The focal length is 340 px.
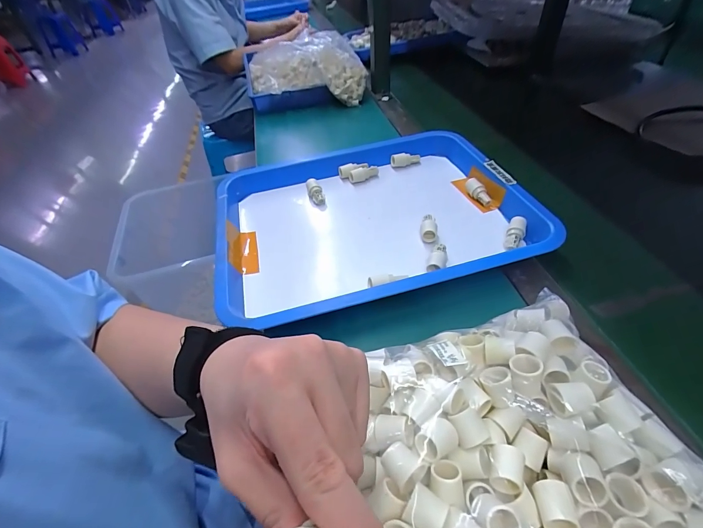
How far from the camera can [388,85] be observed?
0.867 m

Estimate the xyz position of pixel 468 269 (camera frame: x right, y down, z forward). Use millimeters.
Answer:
(137, 6, 398)

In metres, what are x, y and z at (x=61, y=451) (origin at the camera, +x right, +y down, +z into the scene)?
(-0.162, 0.105, 0.191)

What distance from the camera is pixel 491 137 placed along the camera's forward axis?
0.752 metres

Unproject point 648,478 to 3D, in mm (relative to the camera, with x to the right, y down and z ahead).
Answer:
(191, 138, 218)

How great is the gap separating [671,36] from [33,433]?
303.2 centimetres

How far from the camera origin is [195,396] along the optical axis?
203 mm

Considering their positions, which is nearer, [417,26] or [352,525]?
[352,525]

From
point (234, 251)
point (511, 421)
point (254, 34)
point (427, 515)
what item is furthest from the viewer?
point (254, 34)

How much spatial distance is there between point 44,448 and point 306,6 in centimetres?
277.6

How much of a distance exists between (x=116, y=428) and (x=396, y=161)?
0.536 m

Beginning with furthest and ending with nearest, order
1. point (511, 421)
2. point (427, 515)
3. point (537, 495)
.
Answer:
point (511, 421)
point (537, 495)
point (427, 515)

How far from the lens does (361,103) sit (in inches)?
33.52

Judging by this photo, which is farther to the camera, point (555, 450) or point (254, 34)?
point (254, 34)

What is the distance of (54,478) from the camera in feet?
0.588

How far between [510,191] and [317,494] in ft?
1.576

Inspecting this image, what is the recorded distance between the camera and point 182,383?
8.20 inches

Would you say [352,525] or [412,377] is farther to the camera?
[412,377]

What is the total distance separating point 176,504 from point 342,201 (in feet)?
1.579

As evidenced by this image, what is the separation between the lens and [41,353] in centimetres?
21.2

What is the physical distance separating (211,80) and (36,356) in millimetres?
1329

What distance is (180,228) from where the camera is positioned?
5.938 ft

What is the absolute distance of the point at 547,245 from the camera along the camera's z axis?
16.02 inches
